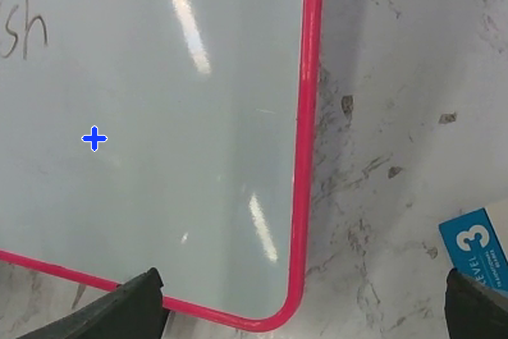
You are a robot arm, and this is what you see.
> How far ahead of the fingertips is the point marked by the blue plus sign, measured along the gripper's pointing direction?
about 10.0 centimeters
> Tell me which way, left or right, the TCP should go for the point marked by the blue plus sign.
left
